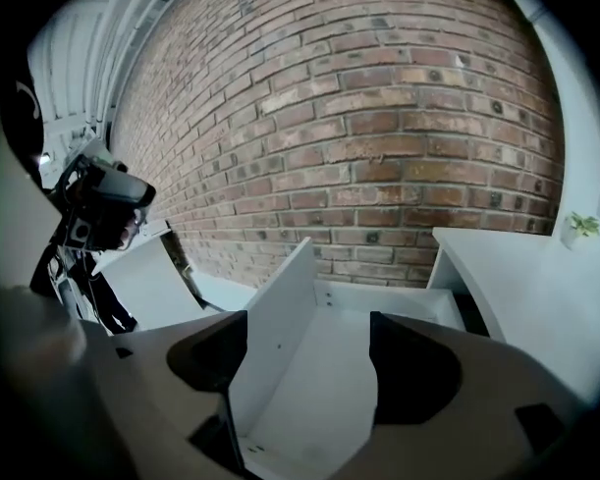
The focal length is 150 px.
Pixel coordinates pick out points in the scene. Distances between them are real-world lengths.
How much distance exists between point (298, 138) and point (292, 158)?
5.6cm

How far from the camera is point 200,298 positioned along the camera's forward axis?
1.159 m

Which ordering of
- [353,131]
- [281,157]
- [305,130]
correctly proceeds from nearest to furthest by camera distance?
[353,131]
[305,130]
[281,157]

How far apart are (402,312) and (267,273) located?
53.9cm

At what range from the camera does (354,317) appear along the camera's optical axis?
304 millimetres

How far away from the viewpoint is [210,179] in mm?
544

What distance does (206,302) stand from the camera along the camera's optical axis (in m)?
1.131

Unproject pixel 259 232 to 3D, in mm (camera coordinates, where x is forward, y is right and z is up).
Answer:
(560, -155, 30)

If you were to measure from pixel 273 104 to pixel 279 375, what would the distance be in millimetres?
641

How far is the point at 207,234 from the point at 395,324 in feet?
2.828

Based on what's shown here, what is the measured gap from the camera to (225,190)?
538mm

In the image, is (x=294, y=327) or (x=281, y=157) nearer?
(x=294, y=327)

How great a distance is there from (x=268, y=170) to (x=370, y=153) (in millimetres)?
292

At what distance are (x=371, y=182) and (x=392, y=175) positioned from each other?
5.3 cm

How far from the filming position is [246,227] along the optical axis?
576 mm

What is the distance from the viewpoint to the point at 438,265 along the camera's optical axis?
0.225 meters

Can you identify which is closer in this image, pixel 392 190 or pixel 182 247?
pixel 392 190

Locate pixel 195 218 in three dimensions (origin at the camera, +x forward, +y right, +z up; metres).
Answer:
(0.715, -0.569, 0.118)

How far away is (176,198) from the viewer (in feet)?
2.382

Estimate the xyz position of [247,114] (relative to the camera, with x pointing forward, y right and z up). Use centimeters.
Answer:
(36.5, -16.2, 38.8)

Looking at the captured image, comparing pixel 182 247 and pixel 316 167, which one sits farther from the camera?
pixel 182 247

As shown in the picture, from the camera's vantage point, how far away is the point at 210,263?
0.866 m

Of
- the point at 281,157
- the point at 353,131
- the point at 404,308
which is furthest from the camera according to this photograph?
the point at 281,157
